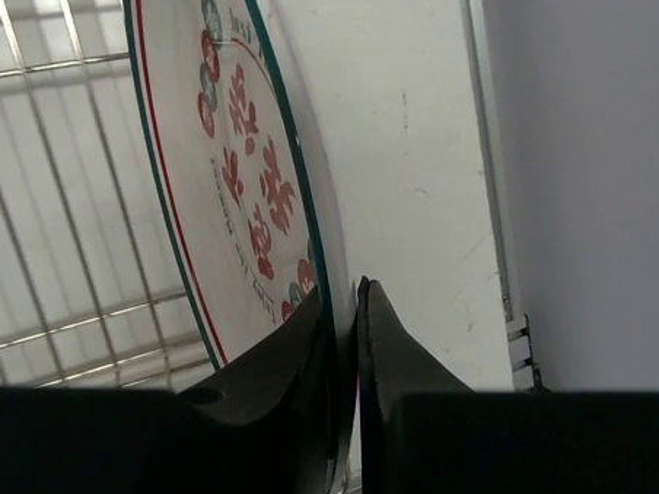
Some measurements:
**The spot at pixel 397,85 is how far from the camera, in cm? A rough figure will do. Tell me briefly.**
The spot at pixel 397,85 sits about 37 cm away.

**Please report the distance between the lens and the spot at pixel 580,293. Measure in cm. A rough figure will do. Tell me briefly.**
About 41 cm.

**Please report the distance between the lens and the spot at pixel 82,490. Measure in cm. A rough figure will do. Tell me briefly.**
It's 3 cm away.

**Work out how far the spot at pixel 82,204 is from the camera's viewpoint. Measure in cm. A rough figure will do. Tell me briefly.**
The depth is 32 cm.

